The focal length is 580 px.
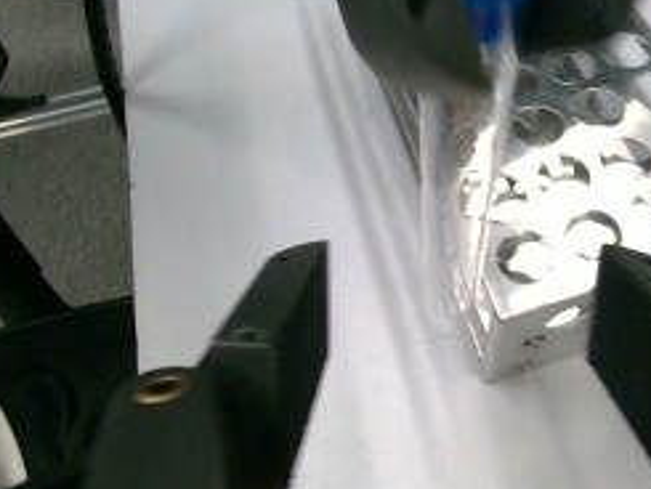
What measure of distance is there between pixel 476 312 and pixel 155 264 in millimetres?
161

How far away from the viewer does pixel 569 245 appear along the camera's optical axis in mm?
177

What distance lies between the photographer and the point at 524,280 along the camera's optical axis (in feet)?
0.571

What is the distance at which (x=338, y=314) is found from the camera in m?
0.260

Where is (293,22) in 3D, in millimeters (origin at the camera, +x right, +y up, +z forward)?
(-18, 134, 353)

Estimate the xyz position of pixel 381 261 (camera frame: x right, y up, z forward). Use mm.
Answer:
(27, -8, 269)

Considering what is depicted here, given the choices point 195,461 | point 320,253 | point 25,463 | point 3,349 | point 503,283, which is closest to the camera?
point 195,461

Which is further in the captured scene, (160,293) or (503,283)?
(160,293)

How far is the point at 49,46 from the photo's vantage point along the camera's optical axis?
142.8 centimetres

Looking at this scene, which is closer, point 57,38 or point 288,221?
point 288,221

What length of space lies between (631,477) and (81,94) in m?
1.351

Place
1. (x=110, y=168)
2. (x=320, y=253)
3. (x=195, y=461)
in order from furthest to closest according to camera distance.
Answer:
(x=110, y=168), (x=320, y=253), (x=195, y=461)

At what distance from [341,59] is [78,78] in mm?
1190

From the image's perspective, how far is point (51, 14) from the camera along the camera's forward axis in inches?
58.49

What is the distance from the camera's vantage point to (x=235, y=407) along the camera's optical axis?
0.077 meters

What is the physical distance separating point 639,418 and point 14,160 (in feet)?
4.550

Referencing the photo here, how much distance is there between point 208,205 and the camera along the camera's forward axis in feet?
0.989

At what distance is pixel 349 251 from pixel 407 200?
0.038 metres

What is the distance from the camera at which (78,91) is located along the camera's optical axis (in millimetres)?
1331

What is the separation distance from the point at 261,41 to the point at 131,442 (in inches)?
12.61

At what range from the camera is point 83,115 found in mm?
1302

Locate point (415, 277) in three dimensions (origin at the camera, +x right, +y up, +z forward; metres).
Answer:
(0.042, -0.015, 0.261)

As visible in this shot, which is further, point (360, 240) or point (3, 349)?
point (3, 349)
